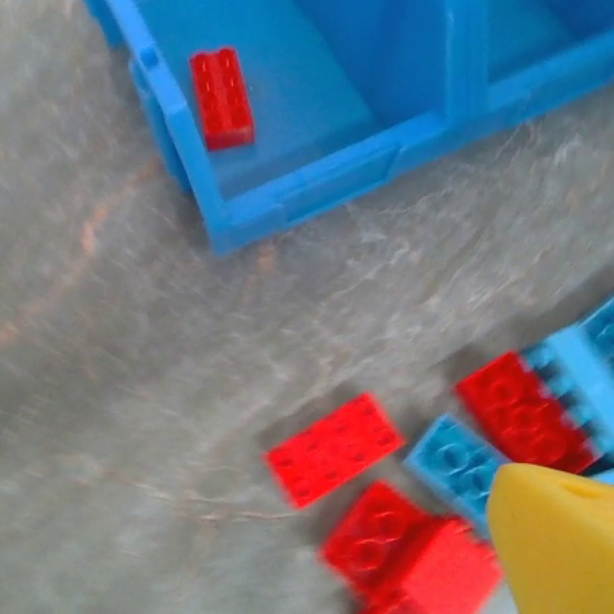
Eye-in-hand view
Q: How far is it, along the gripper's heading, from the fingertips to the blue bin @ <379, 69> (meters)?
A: 0.281 meters
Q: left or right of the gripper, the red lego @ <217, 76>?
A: left
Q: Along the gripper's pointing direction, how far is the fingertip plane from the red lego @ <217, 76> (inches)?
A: 11.8 inches
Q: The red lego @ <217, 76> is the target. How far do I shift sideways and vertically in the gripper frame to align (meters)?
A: left by 0.014 meters / up by 0.049 meters
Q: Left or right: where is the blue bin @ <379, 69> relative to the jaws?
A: right
